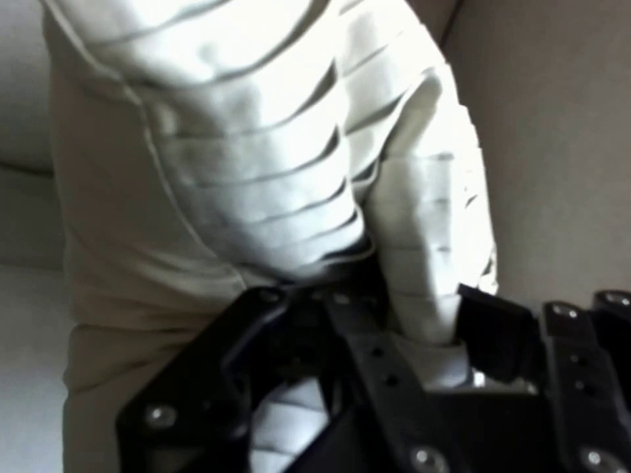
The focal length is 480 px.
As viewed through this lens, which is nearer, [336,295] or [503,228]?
[336,295]

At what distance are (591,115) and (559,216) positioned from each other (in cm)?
7.2

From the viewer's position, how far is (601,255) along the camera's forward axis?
33.1cm

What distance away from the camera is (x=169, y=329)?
124 millimetres

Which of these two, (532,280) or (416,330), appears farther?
(532,280)

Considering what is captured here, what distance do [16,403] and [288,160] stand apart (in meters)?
0.32

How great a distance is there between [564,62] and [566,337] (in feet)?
1.01

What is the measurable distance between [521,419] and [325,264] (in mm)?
59

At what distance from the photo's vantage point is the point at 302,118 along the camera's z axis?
102 millimetres

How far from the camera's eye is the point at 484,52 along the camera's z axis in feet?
1.33

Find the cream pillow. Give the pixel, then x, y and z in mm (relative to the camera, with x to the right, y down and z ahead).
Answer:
(262, 152), at (-11, -18, 102)

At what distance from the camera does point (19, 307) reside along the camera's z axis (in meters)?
0.30

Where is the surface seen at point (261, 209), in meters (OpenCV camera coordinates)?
(-0.012, -0.006, 0.110)

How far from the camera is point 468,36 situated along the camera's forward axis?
1.378 feet

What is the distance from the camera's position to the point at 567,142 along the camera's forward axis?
350mm

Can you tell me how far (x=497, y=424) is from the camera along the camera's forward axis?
88 mm

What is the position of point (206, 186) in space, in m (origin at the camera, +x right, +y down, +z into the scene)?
(-0.024, -0.011, 0.104)

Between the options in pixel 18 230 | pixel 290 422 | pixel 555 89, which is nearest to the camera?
pixel 290 422
